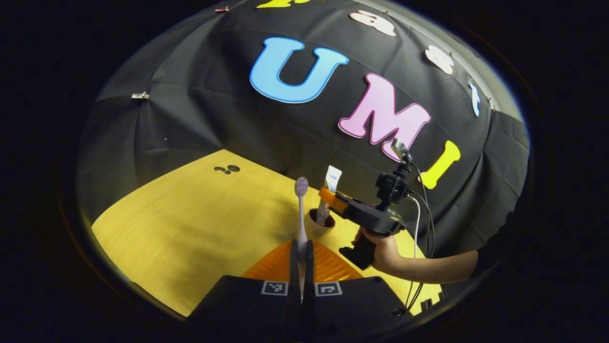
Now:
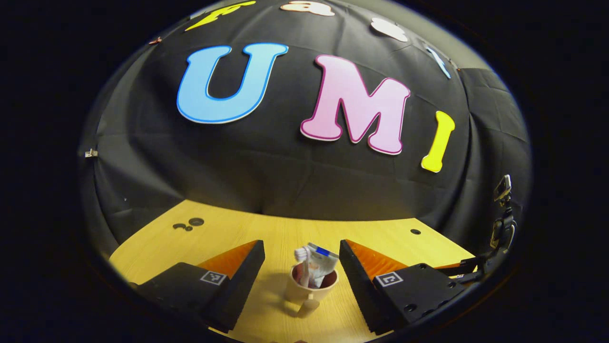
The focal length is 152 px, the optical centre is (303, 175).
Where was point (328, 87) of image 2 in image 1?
[367, 100]
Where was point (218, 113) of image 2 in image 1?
[283, 94]
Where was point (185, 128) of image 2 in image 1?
[250, 95]
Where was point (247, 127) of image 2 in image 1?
[301, 110]
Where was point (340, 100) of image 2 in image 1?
[373, 111]
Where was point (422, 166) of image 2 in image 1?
[419, 178]
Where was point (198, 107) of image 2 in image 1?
[268, 85]
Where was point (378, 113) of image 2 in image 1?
[397, 128]
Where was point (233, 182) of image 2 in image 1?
[274, 146]
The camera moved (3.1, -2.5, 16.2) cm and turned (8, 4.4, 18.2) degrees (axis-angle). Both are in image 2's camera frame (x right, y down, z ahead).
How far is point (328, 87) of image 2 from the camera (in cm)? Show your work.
Same point in image 1: (367, 100)
Lens distortion: too large to triangulate
Depth by eye ≈ 34.7 cm
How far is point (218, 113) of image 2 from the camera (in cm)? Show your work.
Same point in image 1: (283, 94)
Lens distortion: too large to triangulate
Depth by eye ≈ 32.6 cm
